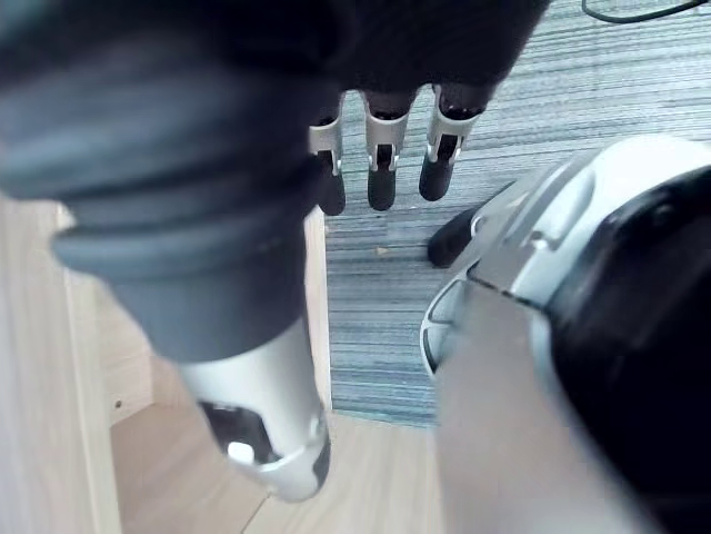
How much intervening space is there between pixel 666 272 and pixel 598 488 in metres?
0.071

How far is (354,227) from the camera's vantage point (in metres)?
0.595

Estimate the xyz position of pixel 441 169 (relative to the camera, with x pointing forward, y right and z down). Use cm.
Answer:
(16.4, 4.7, -5.4)

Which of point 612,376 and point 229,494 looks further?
point 229,494

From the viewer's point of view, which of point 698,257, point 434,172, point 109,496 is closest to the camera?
point 698,257

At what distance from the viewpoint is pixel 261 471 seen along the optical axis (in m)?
0.075

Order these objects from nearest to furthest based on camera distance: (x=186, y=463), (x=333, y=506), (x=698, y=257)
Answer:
(x=698, y=257)
(x=333, y=506)
(x=186, y=463)

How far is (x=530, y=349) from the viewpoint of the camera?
4.45 inches

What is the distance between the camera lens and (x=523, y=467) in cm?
10.3

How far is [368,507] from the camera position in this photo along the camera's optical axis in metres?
0.397

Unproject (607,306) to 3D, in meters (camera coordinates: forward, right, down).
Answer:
(0.112, 0.088, 0.009)

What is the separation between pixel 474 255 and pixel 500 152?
1.378ft

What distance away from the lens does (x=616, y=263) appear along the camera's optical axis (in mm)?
115

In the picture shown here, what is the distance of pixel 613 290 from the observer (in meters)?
0.113

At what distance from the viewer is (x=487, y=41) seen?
2.63 inches

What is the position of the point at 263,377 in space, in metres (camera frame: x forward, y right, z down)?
(0.064, -0.016, 0.019)

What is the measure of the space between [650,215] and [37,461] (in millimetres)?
337

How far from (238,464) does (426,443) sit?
1.790 ft

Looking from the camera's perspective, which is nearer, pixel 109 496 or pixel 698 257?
pixel 698 257

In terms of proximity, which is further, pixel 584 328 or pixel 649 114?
pixel 649 114

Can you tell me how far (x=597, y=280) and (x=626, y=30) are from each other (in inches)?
22.88

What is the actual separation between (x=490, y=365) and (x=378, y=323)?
1.555 ft

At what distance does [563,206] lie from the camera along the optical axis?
0.134 metres
